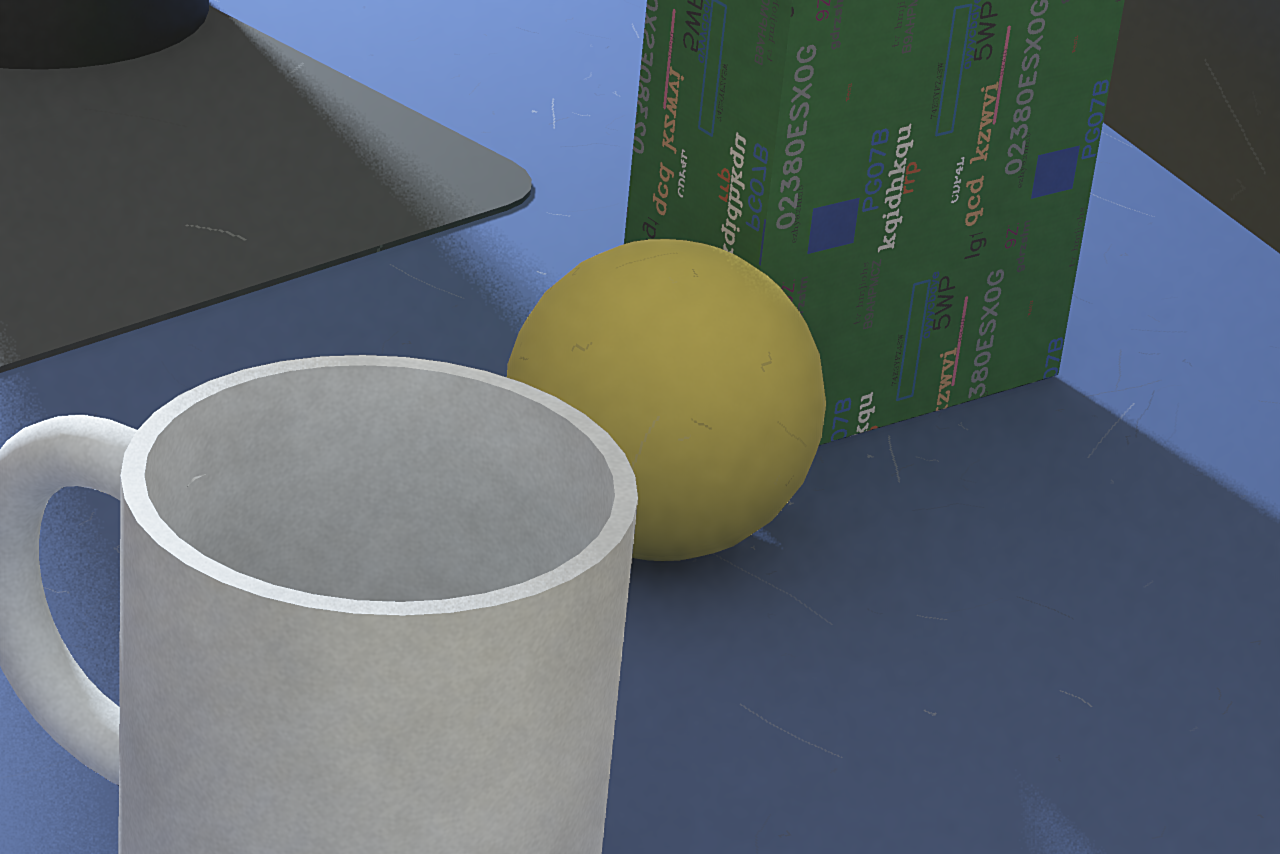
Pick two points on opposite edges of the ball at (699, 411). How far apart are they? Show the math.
Real span ≈ 5.5 cm
Opposite edges: (593, 257), (773, 518)
Apparent span = √((773 − 593)² + (518 − 257)²) = 317 px
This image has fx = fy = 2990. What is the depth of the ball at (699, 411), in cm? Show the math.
Distance = focal length × real span / apparent span = 2990 × 5.5 / 317 = 51.9 cm
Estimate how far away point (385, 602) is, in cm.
36.3
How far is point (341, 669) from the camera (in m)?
0.365
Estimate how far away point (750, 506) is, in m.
0.513
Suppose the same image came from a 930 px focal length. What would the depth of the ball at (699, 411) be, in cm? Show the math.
Distance = focal length × real span / apparent span = 930 × 5.5 / 317 = 16.1 cm
